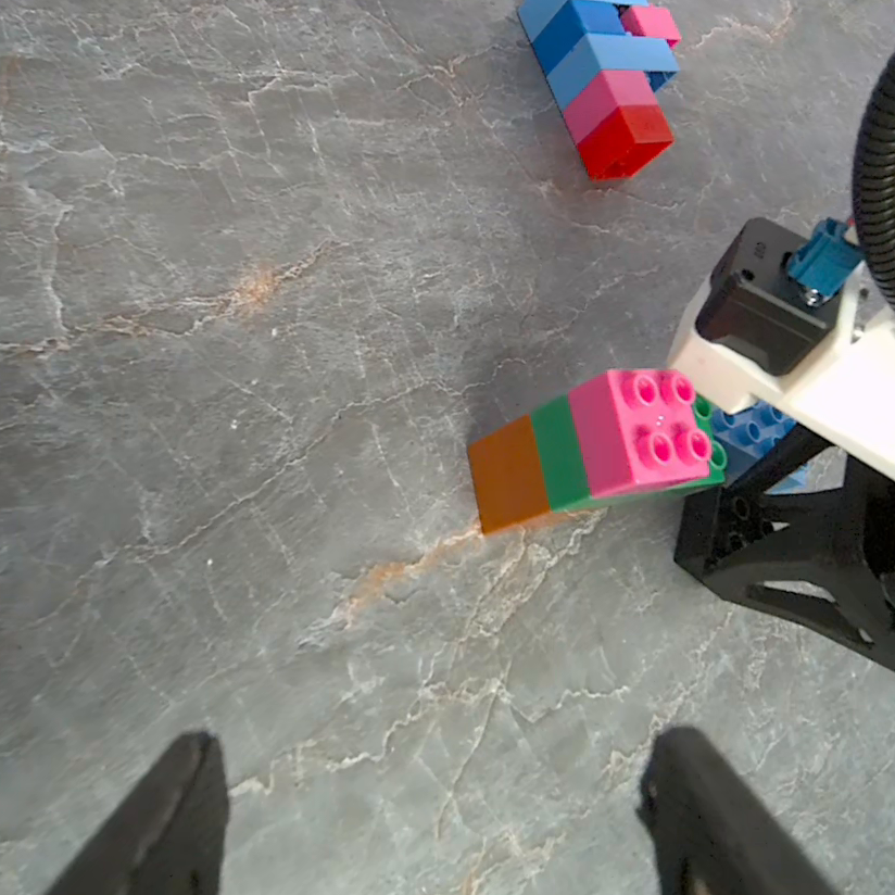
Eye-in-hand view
With the gripper opened to 0.016 m, will the pink brick @ (644, 444) fit between the fingers? (yes/no) Answer: No
Find the depth of the pink brick @ (644, 444). I need it in m. Answer: Close to 0.205 m.
the depth at the oblong blue brick @ (601, 51), in m? Answer: 0.353 m, roughly.
